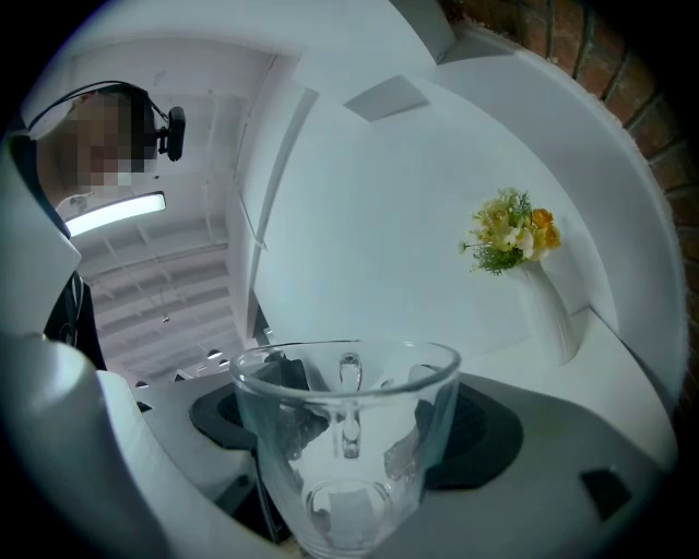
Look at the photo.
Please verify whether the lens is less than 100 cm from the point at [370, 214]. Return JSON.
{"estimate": true}
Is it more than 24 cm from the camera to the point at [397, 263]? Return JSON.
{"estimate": true}
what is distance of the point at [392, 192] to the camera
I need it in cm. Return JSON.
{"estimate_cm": 50.8}
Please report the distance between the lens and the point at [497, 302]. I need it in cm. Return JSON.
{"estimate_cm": 36.1}
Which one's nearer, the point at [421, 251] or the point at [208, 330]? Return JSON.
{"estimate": "point at [421, 251]"}
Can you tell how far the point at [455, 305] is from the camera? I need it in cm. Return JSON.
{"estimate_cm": 44.8}
